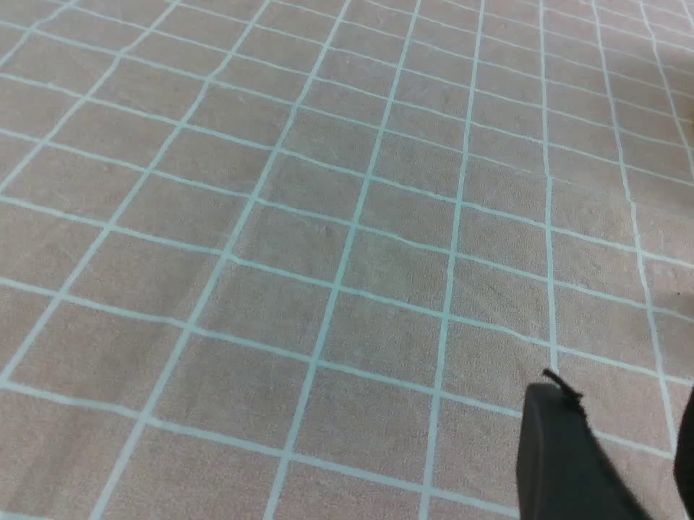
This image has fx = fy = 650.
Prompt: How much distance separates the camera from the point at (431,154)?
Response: 35.8 centimeters.

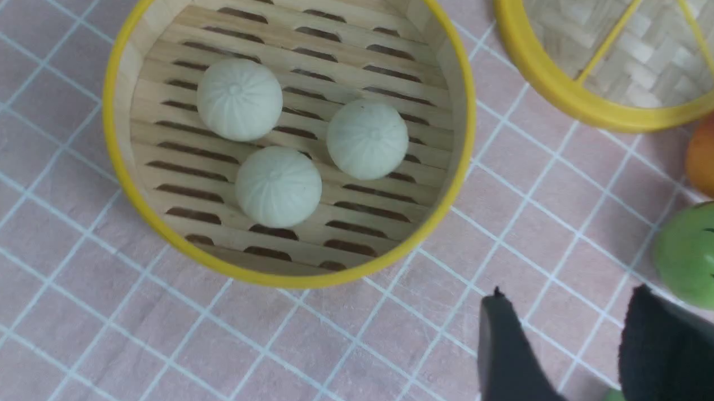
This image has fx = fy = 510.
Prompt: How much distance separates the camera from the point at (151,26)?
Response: 32.3 centimeters.

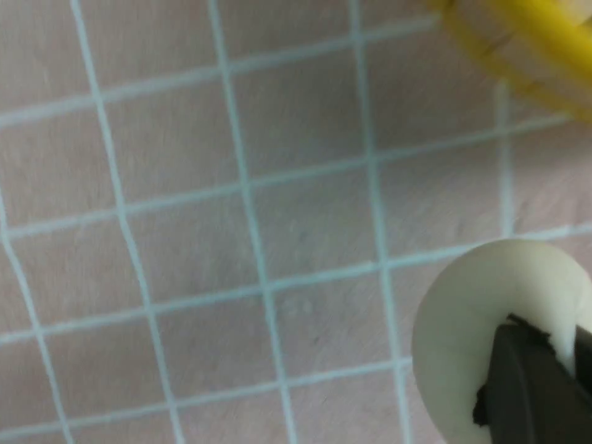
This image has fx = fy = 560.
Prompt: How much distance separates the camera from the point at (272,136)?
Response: 20.5 centimeters.

